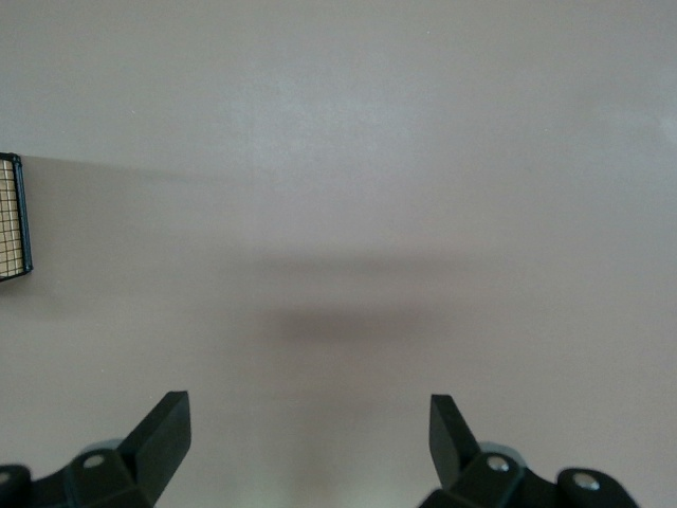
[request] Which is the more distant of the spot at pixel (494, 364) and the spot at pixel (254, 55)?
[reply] spot at pixel (494, 364)
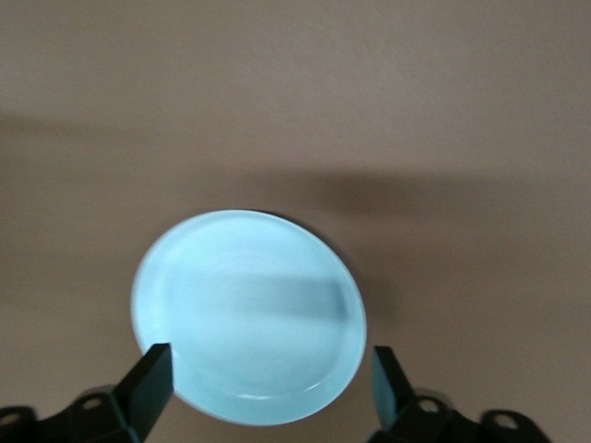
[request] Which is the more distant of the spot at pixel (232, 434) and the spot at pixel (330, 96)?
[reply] spot at pixel (232, 434)
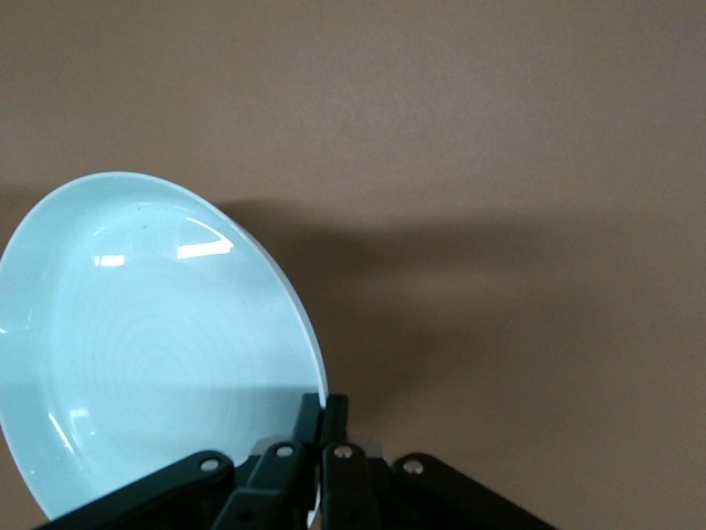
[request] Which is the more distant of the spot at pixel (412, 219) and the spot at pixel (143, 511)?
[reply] spot at pixel (412, 219)
